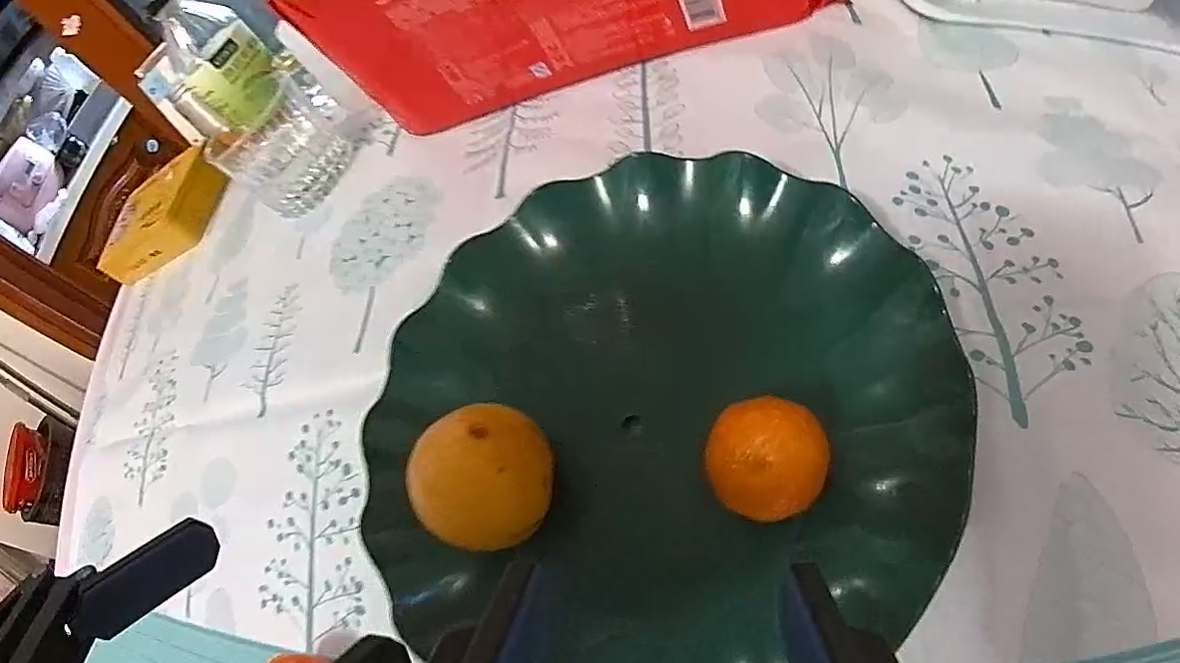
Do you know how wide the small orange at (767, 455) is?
Roughly 39 millimetres.
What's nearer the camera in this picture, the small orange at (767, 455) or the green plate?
The closer one is the small orange.
